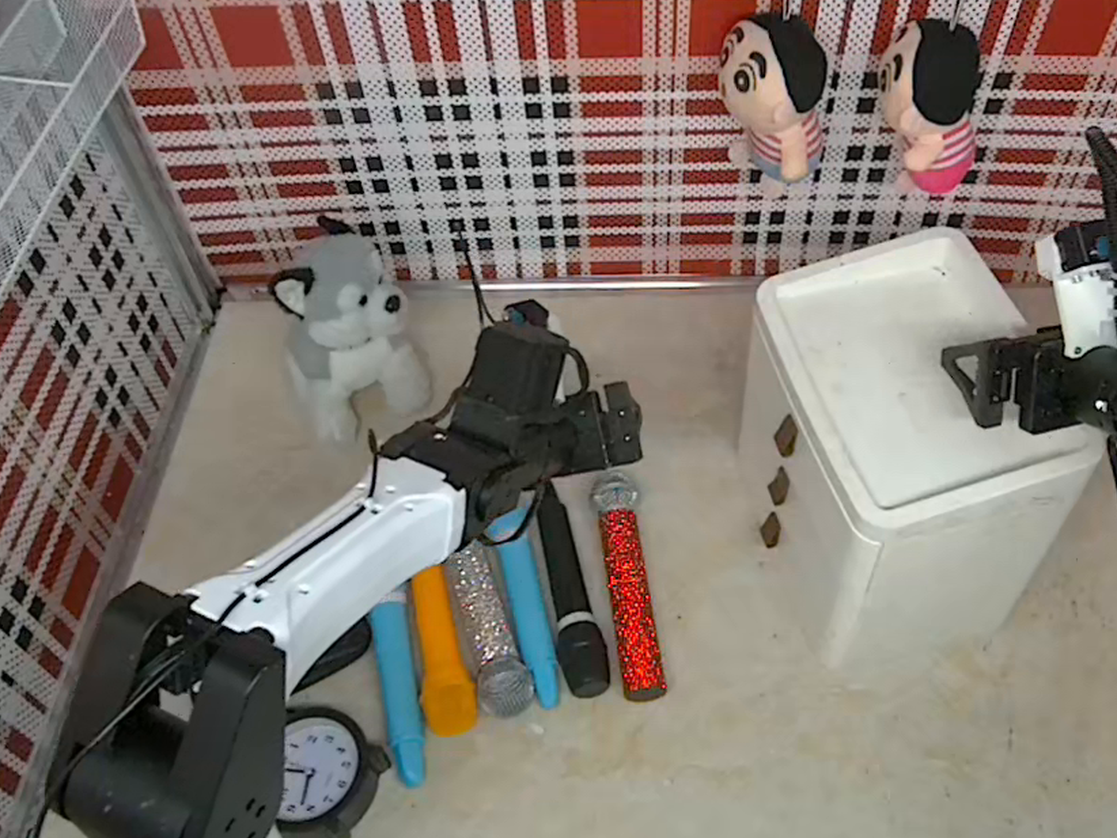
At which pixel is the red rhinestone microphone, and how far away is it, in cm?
(633, 618), 92.5 cm
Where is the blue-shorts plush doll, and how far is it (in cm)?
(773, 71), 92.8 cm
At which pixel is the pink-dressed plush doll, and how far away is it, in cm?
(930, 68), 95.5 cm
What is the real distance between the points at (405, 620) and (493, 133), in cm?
53.8
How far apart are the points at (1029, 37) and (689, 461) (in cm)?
56.3
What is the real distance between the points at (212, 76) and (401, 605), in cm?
58.6
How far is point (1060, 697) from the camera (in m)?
0.91
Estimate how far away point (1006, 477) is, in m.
0.74
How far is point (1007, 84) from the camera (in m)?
1.07
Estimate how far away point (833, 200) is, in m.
1.21
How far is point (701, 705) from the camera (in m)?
0.90
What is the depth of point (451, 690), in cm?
87.7
